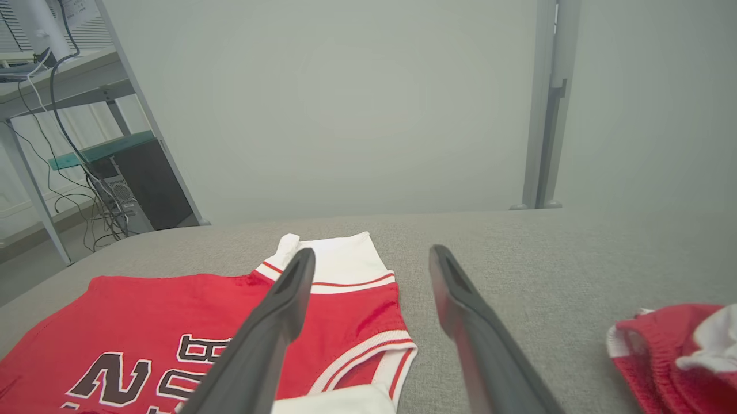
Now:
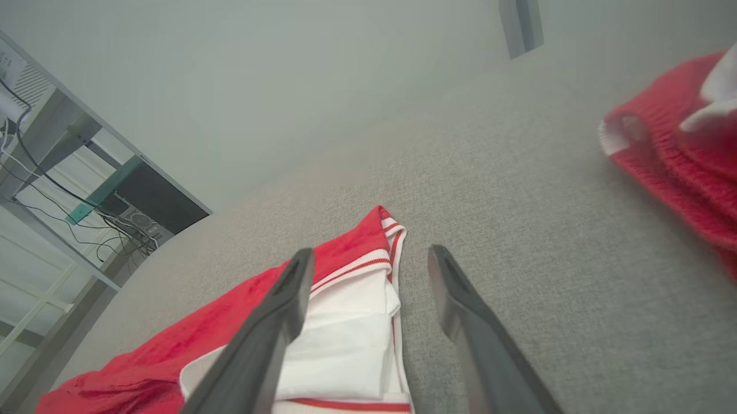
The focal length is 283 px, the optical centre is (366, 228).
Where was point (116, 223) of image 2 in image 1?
[96, 185]
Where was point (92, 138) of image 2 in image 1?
[116, 99]
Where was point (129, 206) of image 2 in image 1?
[118, 174]
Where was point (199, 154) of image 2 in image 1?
[217, 163]
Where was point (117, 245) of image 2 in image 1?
[80, 203]
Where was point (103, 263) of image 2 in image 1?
[57, 214]
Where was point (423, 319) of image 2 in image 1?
out of view
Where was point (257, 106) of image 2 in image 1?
[293, 146]
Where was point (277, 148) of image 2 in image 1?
[293, 187]
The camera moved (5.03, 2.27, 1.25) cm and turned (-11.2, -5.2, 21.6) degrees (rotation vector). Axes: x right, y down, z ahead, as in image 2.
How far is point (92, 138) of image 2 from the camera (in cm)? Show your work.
Same point in image 1: (116, 99)
Lens distortion: too large to triangulate
Depth by eye ≈ 130.0 cm
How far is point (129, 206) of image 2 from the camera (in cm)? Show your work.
Same point in image 1: (118, 174)
Lens distortion: small
Corrected for the turn = (118, 174) rotated by (11.2, 5.2, -21.6) degrees = (143, 210)
Parallax in x = 143 - 129 = 14 px
Pixels from centre = 143 - 366 = -223 px
Depth = (focal length · move right - pixels from centre · move ahead) / parallax = (283 · 5.03 - (-223) · 1.25) / 14 = (1423.49 - (-278.75)) / 14 = 1702.24 / 14 = 121.6 cm
